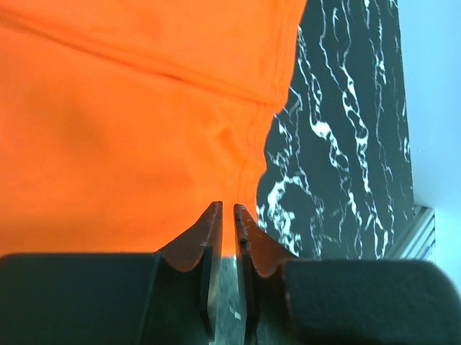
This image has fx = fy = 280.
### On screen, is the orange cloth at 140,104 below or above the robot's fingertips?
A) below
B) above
B) above

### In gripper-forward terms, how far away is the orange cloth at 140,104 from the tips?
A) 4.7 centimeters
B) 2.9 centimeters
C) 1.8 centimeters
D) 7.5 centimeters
A) 4.7 centimeters

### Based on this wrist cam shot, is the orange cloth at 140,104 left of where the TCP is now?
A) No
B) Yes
B) Yes

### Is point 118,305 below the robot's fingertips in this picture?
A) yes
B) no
A) yes

